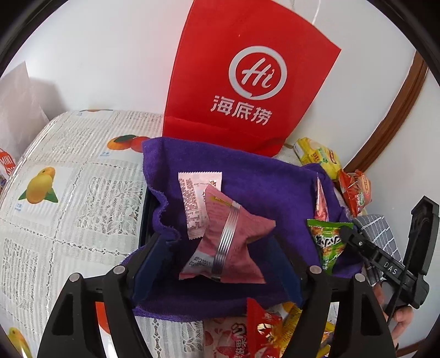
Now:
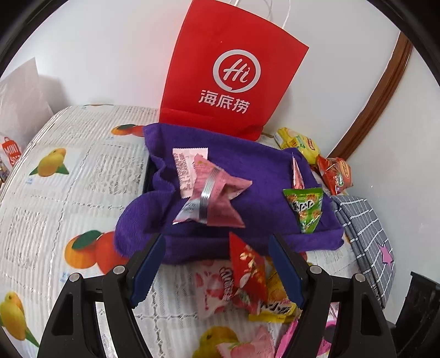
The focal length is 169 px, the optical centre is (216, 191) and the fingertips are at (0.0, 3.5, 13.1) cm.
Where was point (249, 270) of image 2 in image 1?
[266, 343]
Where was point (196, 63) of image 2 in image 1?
[207, 61]
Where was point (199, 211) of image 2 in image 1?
[211, 269]
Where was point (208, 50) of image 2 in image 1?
[222, 46]
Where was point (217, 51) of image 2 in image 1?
[233, 48]
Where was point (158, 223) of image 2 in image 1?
[160, 281]
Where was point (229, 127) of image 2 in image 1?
[247, 141]
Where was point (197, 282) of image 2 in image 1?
[206, 341]
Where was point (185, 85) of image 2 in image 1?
[194, 89]
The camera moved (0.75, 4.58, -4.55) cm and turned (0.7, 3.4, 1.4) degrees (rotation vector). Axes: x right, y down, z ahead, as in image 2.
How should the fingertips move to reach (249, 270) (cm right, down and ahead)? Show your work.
Match in image 1: (266, 343)
Lens distortion: too large to triangulate
Depth ≈ 12.8 cm
Right of the camera ≈ 2.7 cm
Down from the camera ≈ 6.6 cm
From the fingertips = (right, down, depth) − fingertips = (2.7, 6.6, 12.8) − (0.0, 3.5, 13.1) = (2.7, 3.1, -0.3) cm
Between the fingers? no
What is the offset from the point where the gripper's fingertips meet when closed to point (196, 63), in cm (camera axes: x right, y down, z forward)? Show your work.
Match in image 1: (207, 61)
Lens distortion: too large to triangulate
Depth ≈ 21.5 cm
Right of the camera ≈ -3.3 cm
Down from the camera ≈ -20.8 cm
From the fingertips = (right, down, depth) − fingertips = (-3.3, -20.8, 21.5) − (0.0, 3.5, 13.1) = (-3.3, -24.3, 8.4) cm
Between the fingers? no
